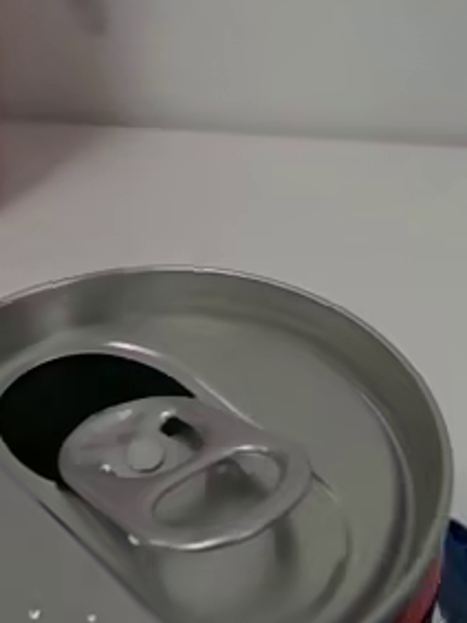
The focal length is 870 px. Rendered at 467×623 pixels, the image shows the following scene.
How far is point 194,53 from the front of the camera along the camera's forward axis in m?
0.355

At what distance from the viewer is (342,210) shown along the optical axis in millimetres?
314

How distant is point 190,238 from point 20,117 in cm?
13.7

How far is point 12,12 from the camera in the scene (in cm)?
36.0

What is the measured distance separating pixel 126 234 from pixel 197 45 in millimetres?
98

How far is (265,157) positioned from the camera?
349 millimetres

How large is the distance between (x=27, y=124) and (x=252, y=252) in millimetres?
150

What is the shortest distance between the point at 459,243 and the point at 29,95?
0.202 m

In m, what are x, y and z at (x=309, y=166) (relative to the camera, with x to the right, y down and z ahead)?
(0.029, -0.057, 0.343)

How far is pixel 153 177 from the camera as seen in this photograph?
0.338 m

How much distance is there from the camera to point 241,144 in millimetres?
360

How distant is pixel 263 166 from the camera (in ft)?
1.128

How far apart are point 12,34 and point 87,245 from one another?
12.6cm

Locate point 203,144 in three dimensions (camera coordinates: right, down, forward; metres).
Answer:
(-0.013, -0.070, 0.361)

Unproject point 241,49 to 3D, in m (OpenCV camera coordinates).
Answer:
(0.003, -0.106, 0.350)

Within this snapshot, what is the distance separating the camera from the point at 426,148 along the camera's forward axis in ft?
1.154

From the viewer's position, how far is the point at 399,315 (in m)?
0.262
